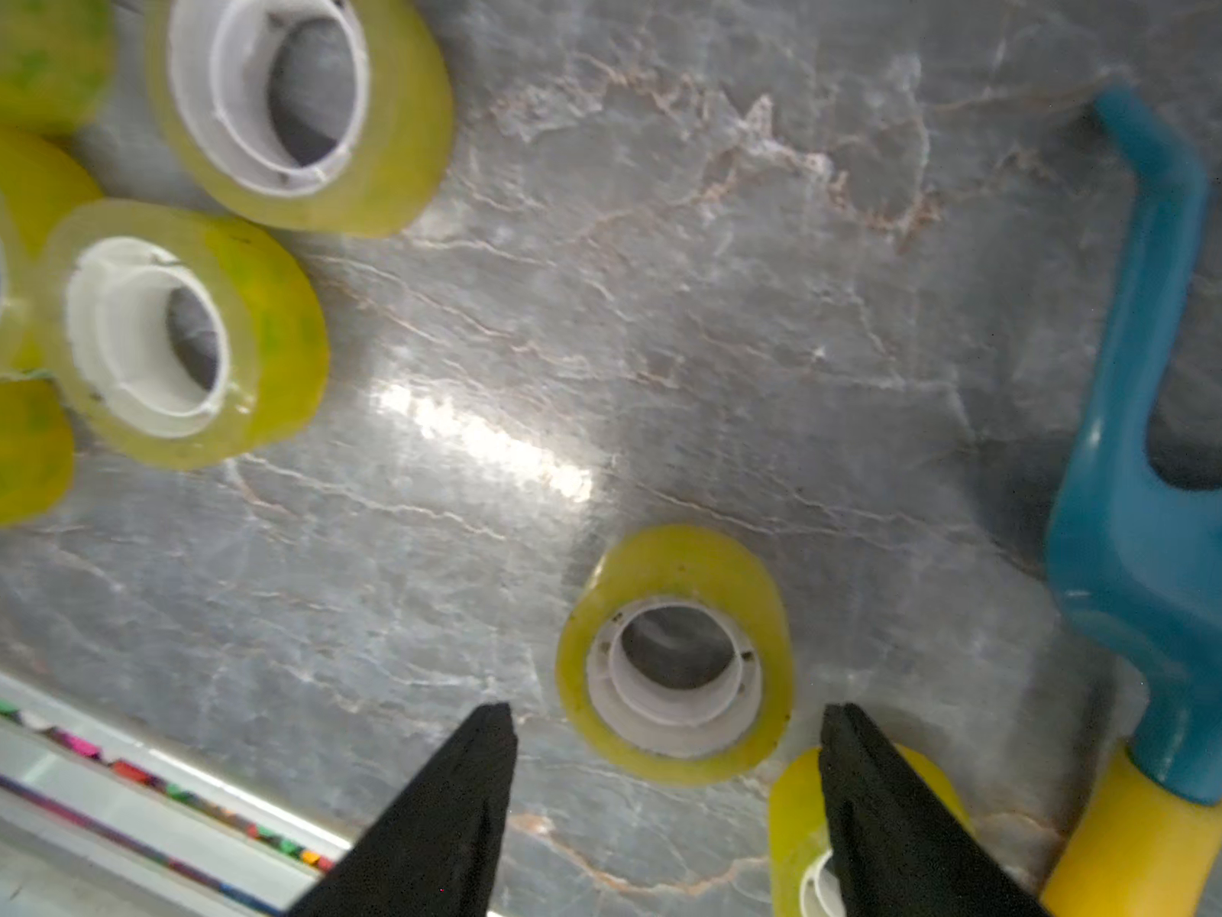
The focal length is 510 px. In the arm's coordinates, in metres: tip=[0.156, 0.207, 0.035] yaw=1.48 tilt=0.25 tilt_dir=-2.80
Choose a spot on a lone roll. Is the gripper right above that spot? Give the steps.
Lone roll: at (674, 652)
Where the gripper would land: (675, 649)
Error right in the picture ≈ 0.000 m
Error up in the picture ≈ -0.001 m
Picture right, in the arm's axes = (cos(yaw), sin(yaw)) = (cos(1.48), sin(1.48)) = (0.091, 0.996)
Picture up, in the arm's axes = (-sin(yaw), cos(yaw)) = (-0.996, 0.091)
Move = error right × picture right + error up × picture up = 0.000 × (0.091, 0.996) + (-0.001) × (-0.996, 0.091) = (0.001, 0.000) m
Target = tip + move = (0.156, 0.207) + (0.001, 0.000) = (0.157, 0.207) m
Distance to move = √(0.001² + 0.000²) = 0.001 m
Lined up (within 0.02 m)? 0.001 < 0.02, so yes
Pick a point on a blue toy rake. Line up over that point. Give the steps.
Blue toy rake: at (1194, 555)
Where the gripper would land: (675, 649)
Error right in the picture ≈ 0.084 m
Error up in the picture ≈ 0.037 m
Picture right, in the arm's axes = (cos(yaw), sin(yaw)) = (cos(1.48), sin(1.48)) = (0.091, 0.996)
Picture up, in the arm's axes = (-sin(yaw), cos(yaw)) = (-0.996, 0.091)
Move = error right × picture right + error up × picture up = 0.084 × (0.091, 0.996) + 0.037 × (-0.996, 0.091) = (-0.029, 0.087) m
Target = tip + move = (0.156, 0.207) + (-0.029, 0.087) = (0.127, 0.294) m
Distance to move = √((-0.029)² + 0.087²) = 0.092 m
Lined up to begin with (within 0.02 m)? 0.092 ≥ 0.02, so no
